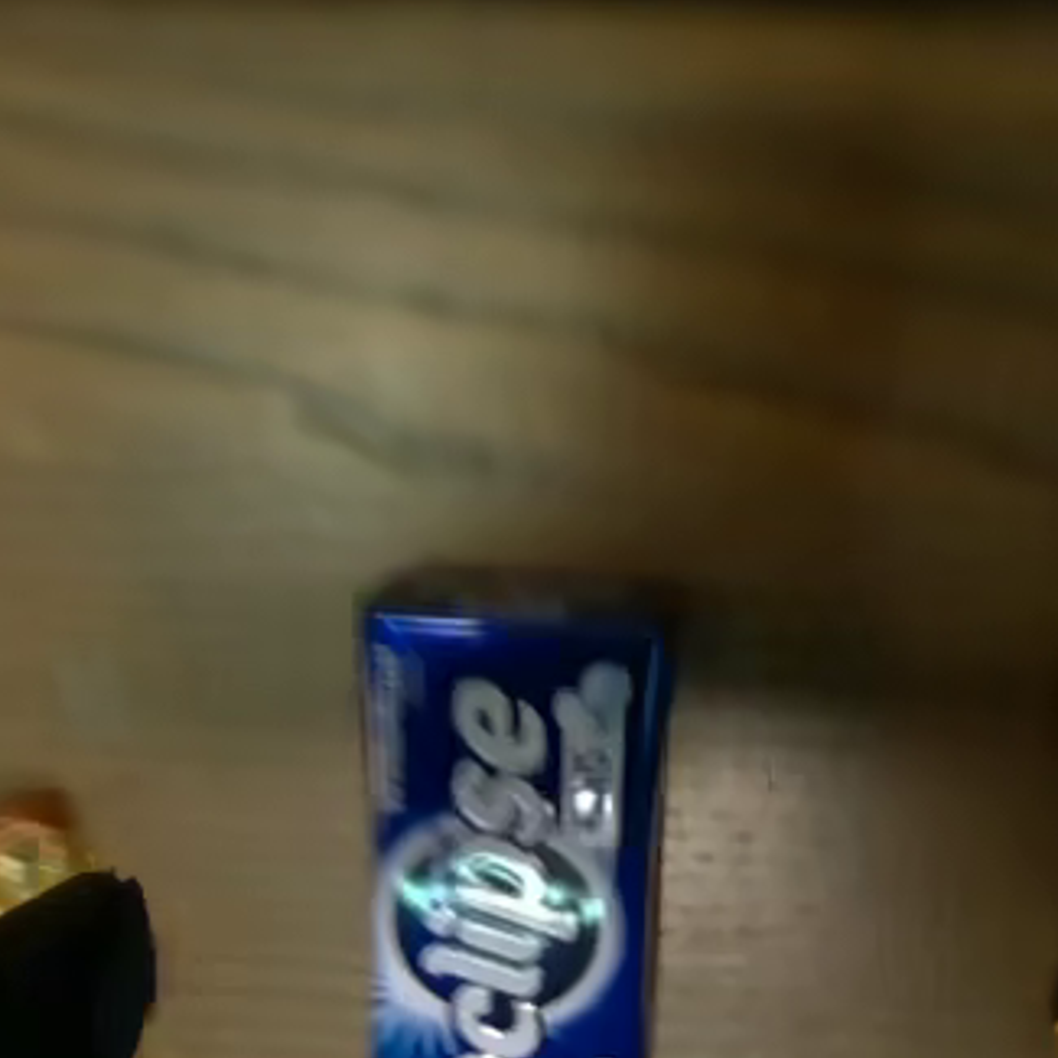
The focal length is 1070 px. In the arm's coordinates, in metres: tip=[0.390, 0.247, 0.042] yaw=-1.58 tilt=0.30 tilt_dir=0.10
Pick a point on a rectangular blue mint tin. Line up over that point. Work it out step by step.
Rectangular blue mint tin: at (515, 662)
Spot straight below the gripper: (672, 766)
Offset right in the picture ≈ -0.018 m
Offset up in the picture ≈ 0.013 m
Picture right, in the arm's axes = (cos(yaw), sin(yaw)) = (cos(-1.58), sin(-1.58)) = (-0.009, -1.000)
Picture up, in the arm's axes = (-sin(yaw), cos(yaw)) = (1.000, -0.009)
Move = offset right × picture right + offset up × picture up = -0.018 × (-0.009, -1.000) + 0.013 × (1.000, -0.009) = (0.013, 0.018) m
Target = tip + move = (0.390, 0.247) + (0.013, 0.018) = (0.403, 0.265) m
Distance to move = √(0.013² + 0.018²) = 0.022 m
Lined up already (within 0.02 m)? 0.022 ≥ 0.02, so no
